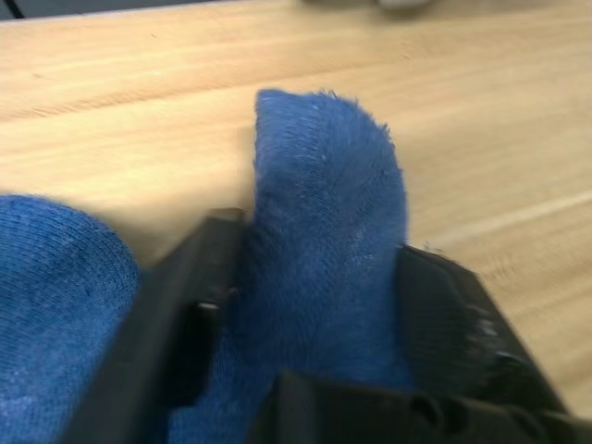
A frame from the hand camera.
Say how much deeper point (206,20) sits than the blue sock at (323,213). (Unit: millimeters) A rough figure will do. Return JSON.
=> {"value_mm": 37}
Report the depth value at point (384,184). (Unit: millimeters) A rough figure will do. Return JSON.
=> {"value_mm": 107}
Tell me how far into the scene point (255,280) sits, measured from the camera. (Unit: millimeters) A rough figure will do. Return JSON.
=> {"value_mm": 90}
What depth does the camera see point (75,52) at, in millimeters? A rough figure will do. Return JSON.
=> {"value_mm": 119}
How far is it from the blue sock at (323,213) over to point (75,52), in millimeters? A rough figure will do. Return JSON.
=> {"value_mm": 100}
What is the direct line distance between point (62,63) and point (255,280), in millimeters? A rough figure will do. Return JSON.
=> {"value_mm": 98}
